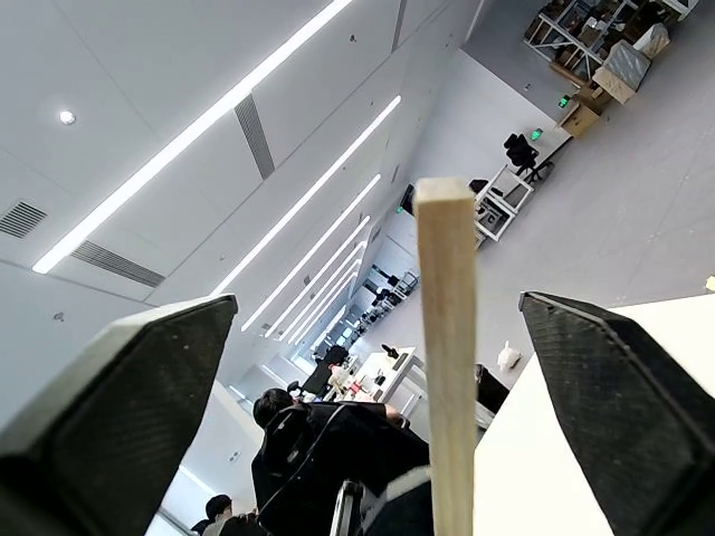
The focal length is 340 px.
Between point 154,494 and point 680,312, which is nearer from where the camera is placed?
point 154,494

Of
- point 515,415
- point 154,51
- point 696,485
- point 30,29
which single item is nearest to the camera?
point 696,485

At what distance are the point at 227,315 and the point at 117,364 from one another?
0.122ft

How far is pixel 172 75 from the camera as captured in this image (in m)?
1.73

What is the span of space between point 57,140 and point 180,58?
69.8cm

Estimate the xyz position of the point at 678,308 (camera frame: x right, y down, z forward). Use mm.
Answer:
(439, 32, 475)

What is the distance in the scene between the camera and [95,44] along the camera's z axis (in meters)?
1.40

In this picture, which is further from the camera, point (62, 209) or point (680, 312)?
point (62, 209)

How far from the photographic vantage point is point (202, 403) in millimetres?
81

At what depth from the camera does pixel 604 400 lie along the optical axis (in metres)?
0.07

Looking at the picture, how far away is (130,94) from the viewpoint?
162.3cm

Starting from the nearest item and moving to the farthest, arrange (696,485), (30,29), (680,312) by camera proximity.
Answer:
1. (696,485)
2. (680,312)
3. (30,29)

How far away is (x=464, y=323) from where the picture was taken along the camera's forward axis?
7.1 cm

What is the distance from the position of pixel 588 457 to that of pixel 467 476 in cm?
3.2

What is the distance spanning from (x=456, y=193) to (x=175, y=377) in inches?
2.79

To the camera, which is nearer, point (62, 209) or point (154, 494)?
point (154, 494)

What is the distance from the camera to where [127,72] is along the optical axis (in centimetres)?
155.9

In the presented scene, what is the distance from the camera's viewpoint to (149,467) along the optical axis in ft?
0.22

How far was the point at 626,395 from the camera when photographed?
0.195 ft

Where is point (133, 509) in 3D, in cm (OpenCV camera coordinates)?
(-4.2, 4.0, 6.1)

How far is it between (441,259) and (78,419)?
0.07 metres

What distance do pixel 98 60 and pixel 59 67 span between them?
155 millimetres

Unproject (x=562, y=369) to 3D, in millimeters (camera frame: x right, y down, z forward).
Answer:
(46, 20, 80)
